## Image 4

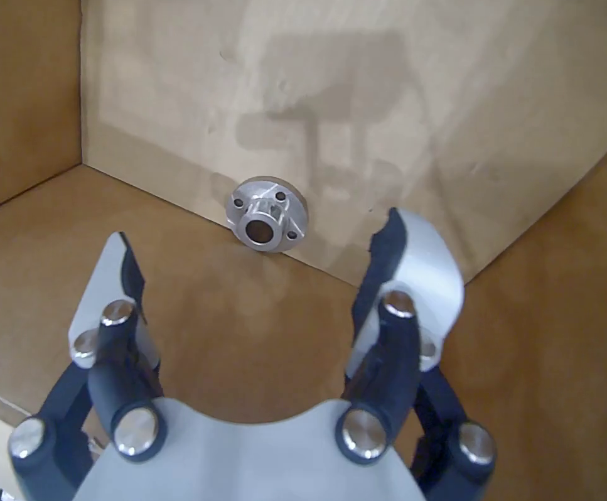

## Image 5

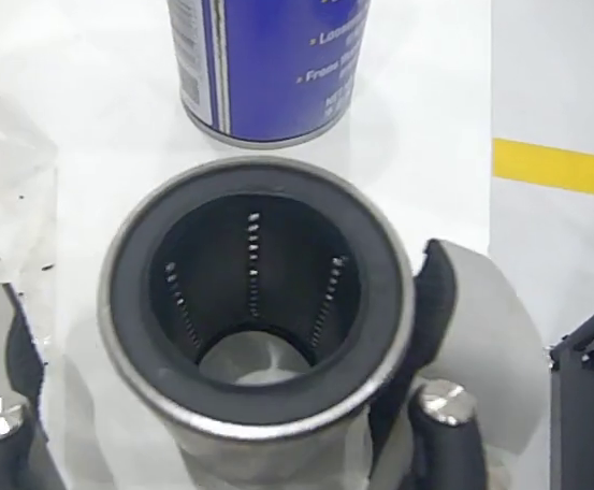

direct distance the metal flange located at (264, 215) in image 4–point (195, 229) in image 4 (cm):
5.7
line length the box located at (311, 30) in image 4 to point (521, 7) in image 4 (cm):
9.2
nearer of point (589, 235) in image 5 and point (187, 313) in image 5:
point (187, 313) in image 5
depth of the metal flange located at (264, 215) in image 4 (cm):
18.8
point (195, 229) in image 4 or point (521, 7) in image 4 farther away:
point (195, 229) in image 4
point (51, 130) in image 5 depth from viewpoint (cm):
18.7
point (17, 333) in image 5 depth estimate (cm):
9.5
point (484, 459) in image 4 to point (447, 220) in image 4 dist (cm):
13.8
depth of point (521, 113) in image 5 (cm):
111.8
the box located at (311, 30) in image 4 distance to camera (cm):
13.7
